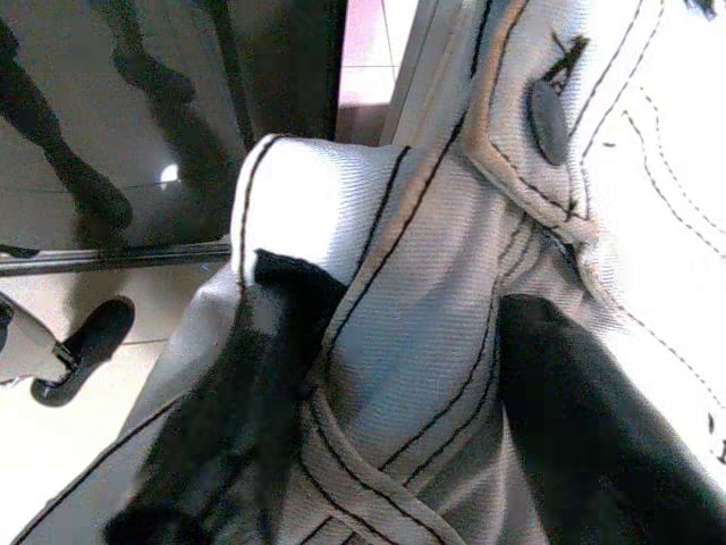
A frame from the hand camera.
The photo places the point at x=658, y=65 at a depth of 9.2 centimeters.
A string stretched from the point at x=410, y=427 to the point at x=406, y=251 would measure 3.1 centimeters.
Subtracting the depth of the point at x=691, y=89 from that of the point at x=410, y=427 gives -2.1 centimeters.
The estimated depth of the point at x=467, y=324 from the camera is 7.9 centimeters.
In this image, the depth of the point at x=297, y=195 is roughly 8.0 centimeters.
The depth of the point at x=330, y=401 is 8.0 centimeters.
